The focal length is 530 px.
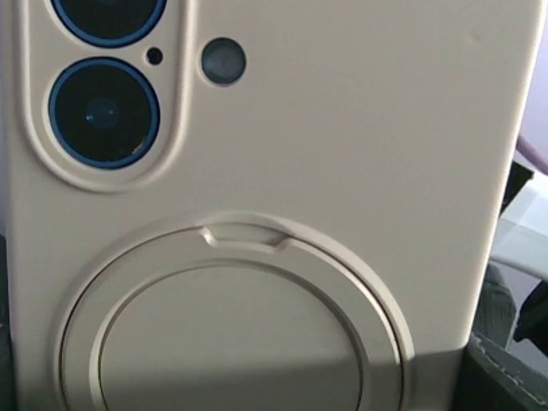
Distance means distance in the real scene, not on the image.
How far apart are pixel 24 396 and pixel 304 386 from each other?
4.1cm

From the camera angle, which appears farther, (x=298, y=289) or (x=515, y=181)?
(x=515, y=181)

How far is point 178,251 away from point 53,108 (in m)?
0.027

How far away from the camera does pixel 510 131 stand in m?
0.075

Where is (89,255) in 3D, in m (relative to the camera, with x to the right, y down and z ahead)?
(-0.027, 0.007, 0.075)

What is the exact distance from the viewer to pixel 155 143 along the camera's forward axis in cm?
7.2

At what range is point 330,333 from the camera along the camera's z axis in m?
0.080

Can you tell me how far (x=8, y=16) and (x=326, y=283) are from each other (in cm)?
5.7

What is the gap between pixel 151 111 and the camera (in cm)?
7.1

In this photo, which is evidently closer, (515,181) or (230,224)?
(230,224)

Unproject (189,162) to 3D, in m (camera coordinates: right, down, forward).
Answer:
(-0.012, -0.006, 0.073)

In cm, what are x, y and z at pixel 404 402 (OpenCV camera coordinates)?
(1.9, 3.0, 8.3)

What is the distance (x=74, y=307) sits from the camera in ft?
0.253

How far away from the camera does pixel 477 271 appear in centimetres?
8.0

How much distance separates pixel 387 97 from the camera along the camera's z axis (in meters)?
0.072

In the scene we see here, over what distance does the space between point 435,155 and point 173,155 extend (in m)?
0.036

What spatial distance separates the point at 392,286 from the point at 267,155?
27 mm

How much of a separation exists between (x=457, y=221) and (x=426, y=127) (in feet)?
0.047

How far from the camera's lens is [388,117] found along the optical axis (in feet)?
0.239

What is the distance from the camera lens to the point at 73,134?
0.071m
